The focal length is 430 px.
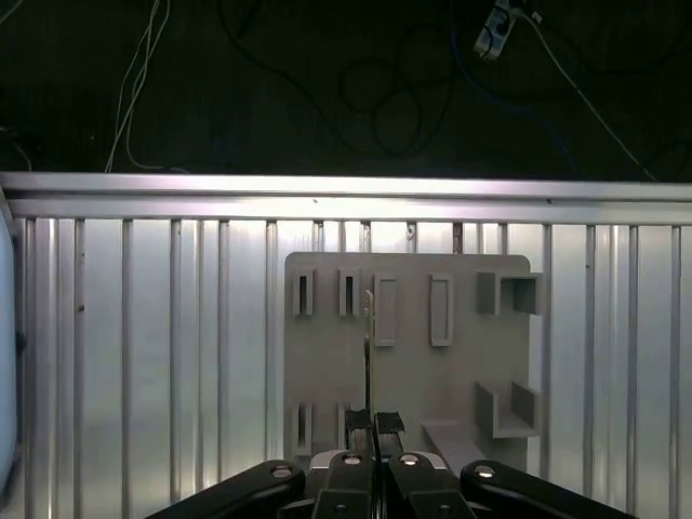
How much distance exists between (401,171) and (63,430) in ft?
3.354

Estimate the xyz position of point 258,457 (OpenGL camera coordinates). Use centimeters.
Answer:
(-7.2, -16.3, -36.2)

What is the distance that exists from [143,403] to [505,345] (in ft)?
1.016

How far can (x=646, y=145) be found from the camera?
1.238 m

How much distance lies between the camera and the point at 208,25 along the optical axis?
3.882 feet

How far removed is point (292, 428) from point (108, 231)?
222 mm

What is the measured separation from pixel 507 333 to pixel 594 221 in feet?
0.417

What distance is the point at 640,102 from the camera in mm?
1238

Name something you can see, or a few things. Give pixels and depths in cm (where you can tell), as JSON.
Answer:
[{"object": "grey tray", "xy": [454, 384], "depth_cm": 36.0}, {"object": "ram stick", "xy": [368, 361]}]

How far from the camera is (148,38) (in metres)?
1.178

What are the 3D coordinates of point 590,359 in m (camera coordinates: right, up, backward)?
(0.218, -0.083, -0.376)

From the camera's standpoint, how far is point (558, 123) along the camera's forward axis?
1227 mm

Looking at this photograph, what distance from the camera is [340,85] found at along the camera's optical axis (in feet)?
3.928

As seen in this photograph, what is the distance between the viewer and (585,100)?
1.231m

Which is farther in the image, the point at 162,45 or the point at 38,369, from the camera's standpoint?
the point at 162,45

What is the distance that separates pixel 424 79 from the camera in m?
1.208

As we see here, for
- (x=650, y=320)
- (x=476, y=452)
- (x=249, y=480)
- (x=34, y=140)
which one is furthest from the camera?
(x=34, y=140)
